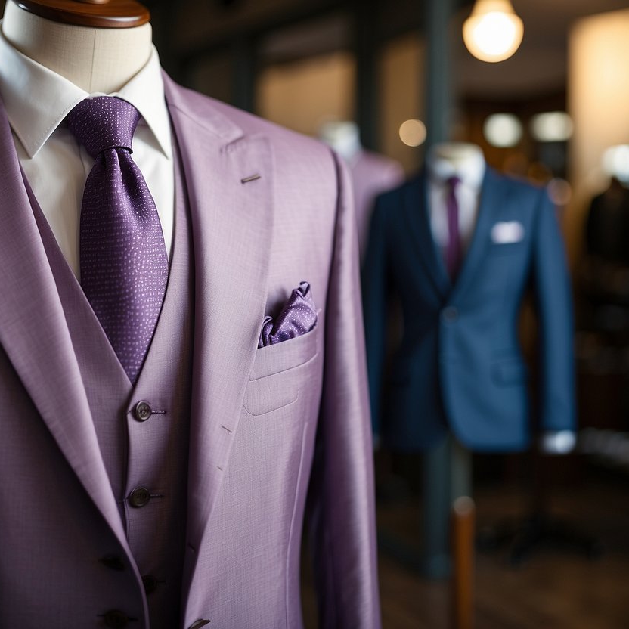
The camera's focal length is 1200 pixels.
The purple patterned tie near [118, 231] is how far from the suit jacket lapel near [221, 286]?
[A] 2 cm
[B] 5 cm
[C] 11 cm
Answer: C
The purple pocket square near [290, 318] is how far from the tie knot near [104, 124]?
[A] 25 cm
[B] 98 cm
[C] 49 cm
Answer: A
What is the distance between the camera and the purple patterned tie near [118, 231]?
[A] 106 cm
[B] 54 cm
Answer: A
The tie knot near [104, 124] width?
[A] 5 cm
[B] 9 cm
[C] 2 cm
[D] 3 cm
Answer: A
